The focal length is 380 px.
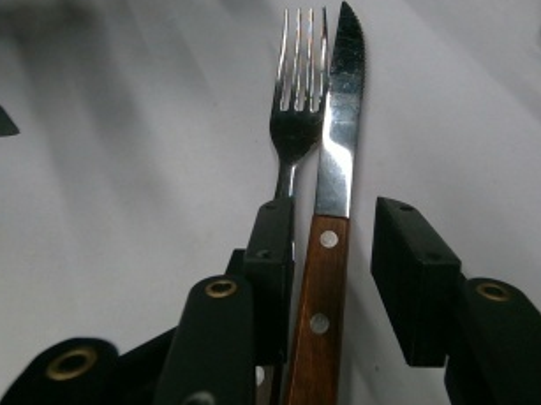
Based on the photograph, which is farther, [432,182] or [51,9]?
[51,9]

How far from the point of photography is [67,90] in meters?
0.195

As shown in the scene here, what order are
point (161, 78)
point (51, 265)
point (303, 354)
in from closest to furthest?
point (303, 354)
point (51, 265)
point (161, 78)

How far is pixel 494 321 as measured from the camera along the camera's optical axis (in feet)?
0.192

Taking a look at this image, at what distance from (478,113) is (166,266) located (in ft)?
0.448

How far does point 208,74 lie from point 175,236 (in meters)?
0.080

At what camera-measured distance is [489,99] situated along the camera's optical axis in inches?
5.90

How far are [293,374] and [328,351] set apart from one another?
0.049ft

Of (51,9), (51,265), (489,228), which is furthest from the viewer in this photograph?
(51,9)

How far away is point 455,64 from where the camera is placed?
0.160 meters

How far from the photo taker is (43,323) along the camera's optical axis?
147 mm

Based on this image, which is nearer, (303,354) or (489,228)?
(303,354)

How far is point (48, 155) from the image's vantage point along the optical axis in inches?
7.08

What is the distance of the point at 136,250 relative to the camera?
0.499 feet

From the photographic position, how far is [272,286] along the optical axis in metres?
0.073

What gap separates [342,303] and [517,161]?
86 millimetres

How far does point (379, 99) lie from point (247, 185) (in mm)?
67

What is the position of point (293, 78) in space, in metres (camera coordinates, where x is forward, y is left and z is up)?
(0.173, -0.011, 0.056)

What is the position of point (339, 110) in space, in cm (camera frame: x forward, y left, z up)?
(15.8, -2.9, 3.9)

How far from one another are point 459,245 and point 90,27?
21.2cm

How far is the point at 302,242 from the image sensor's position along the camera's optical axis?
5.52 inches

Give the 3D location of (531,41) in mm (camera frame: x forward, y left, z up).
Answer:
(157, -113, 70)

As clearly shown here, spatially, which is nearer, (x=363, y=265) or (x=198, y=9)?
(x=363, y=265)
